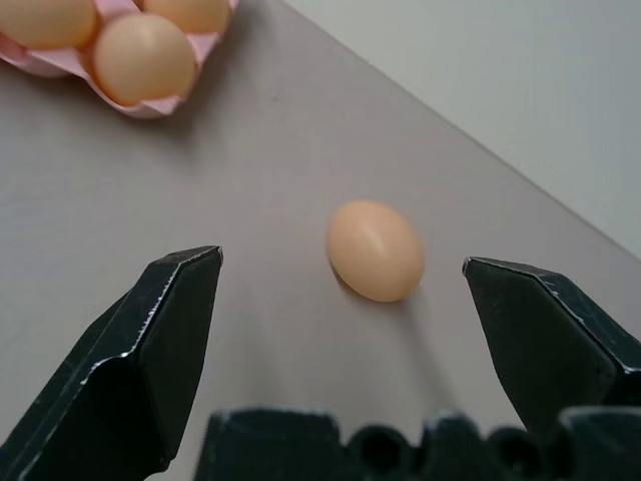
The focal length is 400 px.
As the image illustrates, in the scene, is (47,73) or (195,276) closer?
(195,276)

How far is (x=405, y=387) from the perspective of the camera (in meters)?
0.158

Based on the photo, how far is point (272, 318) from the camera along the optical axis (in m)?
0.157

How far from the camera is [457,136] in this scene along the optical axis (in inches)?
10.18

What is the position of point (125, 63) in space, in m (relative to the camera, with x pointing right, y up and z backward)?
(-0.077, 0.071, -0.159)

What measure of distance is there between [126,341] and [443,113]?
0.842 ft

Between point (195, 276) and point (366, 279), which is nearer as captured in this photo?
point (195, 276)

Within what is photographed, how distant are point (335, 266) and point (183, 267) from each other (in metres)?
0.103

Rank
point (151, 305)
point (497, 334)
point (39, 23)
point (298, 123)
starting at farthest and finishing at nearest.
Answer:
point (298, 123), point (39, 23), point (497, 334), point (151, 305)

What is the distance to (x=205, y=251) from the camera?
0.299 feet

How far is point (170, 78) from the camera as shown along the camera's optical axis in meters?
0.170

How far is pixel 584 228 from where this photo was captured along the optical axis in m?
0.253

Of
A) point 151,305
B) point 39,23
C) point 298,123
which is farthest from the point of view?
point 298,123

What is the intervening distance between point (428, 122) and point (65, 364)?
247 millimetres

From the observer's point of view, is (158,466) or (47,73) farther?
(47,73)

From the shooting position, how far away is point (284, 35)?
0.833ft

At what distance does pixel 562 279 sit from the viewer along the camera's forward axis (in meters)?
0.073

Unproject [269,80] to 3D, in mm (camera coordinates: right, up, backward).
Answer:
(-27, 92, -230)

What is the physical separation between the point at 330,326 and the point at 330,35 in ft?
0.671

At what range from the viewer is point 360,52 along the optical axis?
27.1 cm

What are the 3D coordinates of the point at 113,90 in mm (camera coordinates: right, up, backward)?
(-84, 62, -163)

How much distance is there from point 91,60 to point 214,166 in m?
0.067

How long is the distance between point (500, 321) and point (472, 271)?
1.7cm
